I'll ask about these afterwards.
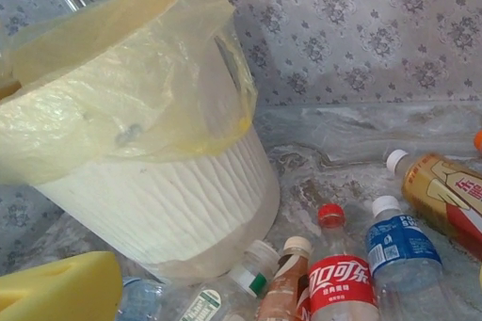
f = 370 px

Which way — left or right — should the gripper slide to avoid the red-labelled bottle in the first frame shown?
Left

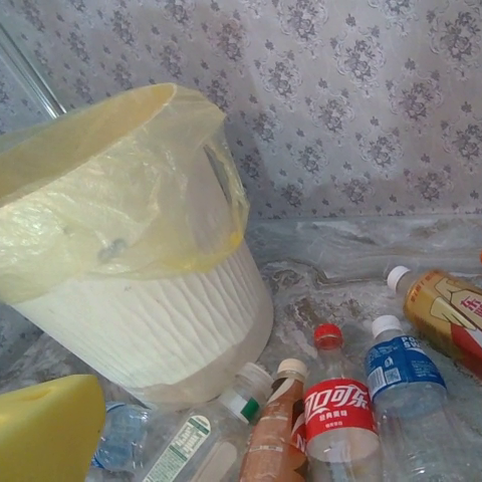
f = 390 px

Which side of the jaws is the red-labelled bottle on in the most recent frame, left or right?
Right

